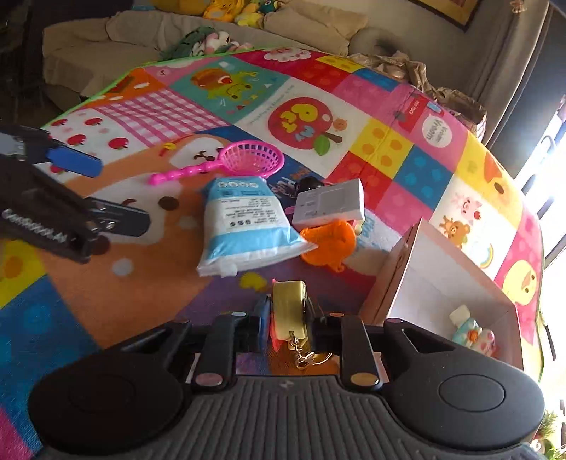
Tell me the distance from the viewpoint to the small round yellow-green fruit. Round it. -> not found
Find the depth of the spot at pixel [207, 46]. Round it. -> 0.74 meters
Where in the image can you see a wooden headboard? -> not in the image
